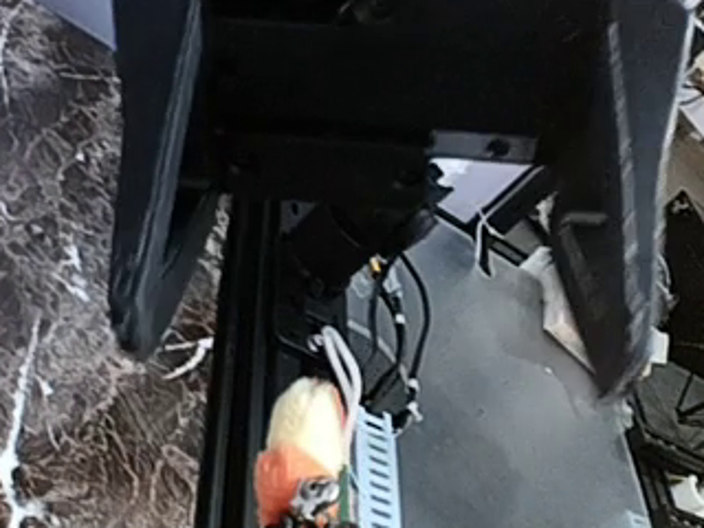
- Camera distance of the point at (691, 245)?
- About 133.4 inches.
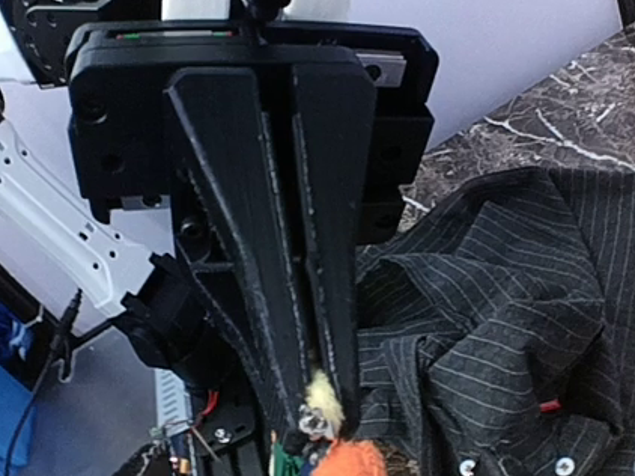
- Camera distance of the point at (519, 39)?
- About 24.9 inches.
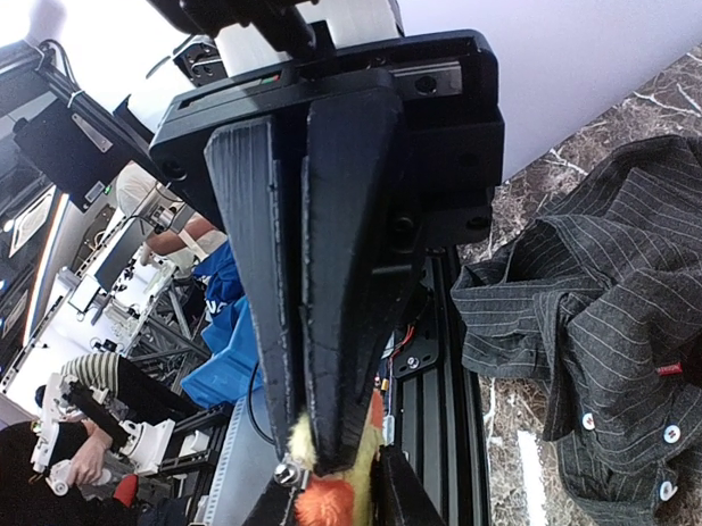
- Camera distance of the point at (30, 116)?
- About 21.8 inches.
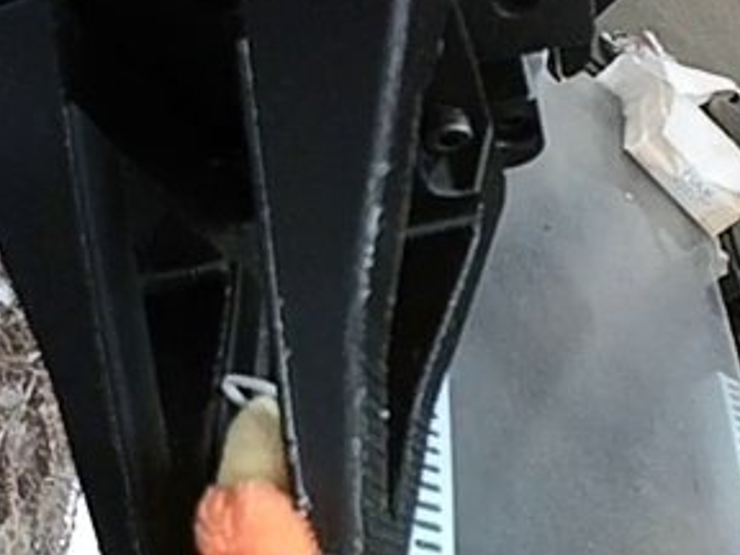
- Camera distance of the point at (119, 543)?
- About 3.5 inches.
